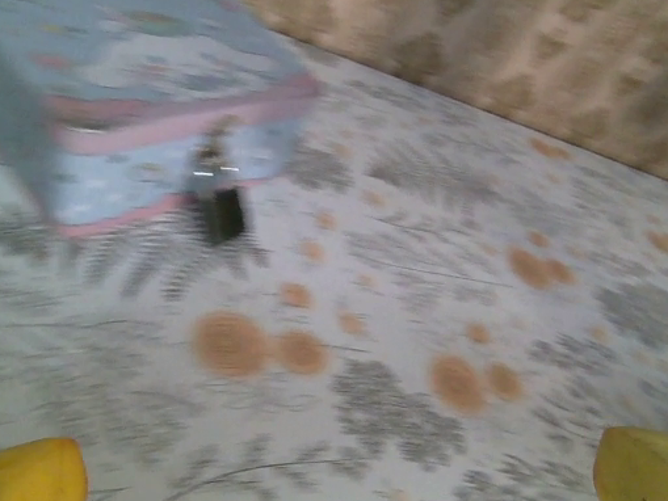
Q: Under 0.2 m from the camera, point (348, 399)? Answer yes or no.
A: No.
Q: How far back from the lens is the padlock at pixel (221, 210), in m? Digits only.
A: 0.301
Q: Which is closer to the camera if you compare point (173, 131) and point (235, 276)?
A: point (173, 131)
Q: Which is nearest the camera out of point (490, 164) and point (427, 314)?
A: point (427, 314)
